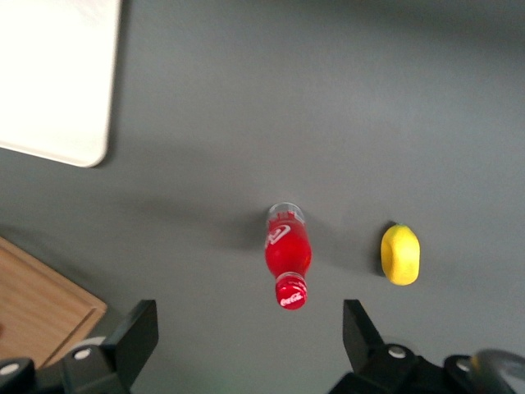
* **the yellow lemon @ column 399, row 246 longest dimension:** 8 cm
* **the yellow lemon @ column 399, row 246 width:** 5 cm
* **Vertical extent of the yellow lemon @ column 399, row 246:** 5 cm
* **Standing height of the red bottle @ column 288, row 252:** 18 cm
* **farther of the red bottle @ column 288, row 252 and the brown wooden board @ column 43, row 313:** the brown wooden board
